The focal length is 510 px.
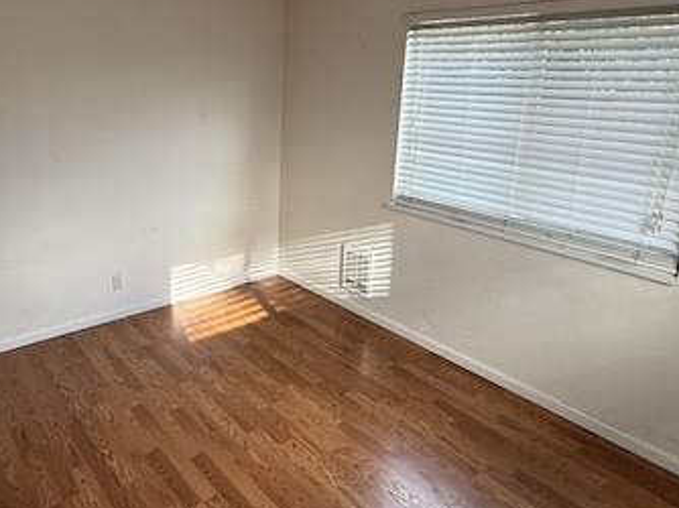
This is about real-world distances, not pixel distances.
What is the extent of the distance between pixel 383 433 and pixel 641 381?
3.62 ft

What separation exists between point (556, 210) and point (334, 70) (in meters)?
1.58

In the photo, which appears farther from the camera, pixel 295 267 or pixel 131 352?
pixel 295 267

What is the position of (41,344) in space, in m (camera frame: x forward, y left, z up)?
(2.86, 1.81, -0.54)

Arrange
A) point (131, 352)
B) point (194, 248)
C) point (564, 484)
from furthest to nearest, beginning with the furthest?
1. point (194, 248)
2. point (131, 352)
3. point (564, 484)

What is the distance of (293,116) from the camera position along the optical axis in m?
3.64

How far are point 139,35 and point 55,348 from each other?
6.35ft

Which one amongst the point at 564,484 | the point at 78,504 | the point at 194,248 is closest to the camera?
the point at 78,504

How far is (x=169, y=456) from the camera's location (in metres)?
2.21

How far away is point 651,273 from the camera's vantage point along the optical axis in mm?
2394

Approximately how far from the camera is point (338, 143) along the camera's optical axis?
3.41 metres

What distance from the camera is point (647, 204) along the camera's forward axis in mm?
2372

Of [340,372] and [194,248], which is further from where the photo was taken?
[194,248]

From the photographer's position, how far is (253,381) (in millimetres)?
2794

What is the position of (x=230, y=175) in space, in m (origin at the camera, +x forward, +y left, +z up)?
(3.56, 0.82, 0.58)

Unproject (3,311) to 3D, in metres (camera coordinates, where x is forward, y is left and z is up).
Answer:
(2.69, 1.97, -0.34)

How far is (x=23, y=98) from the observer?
7.87 feet

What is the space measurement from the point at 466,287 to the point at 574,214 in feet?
2.25

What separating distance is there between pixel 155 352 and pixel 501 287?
1937 millimetres

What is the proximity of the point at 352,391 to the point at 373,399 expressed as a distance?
0.37ft

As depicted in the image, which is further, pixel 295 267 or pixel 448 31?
pixel 295 267

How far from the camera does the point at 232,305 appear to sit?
11.8 feet

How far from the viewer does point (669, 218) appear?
2337 millimetres
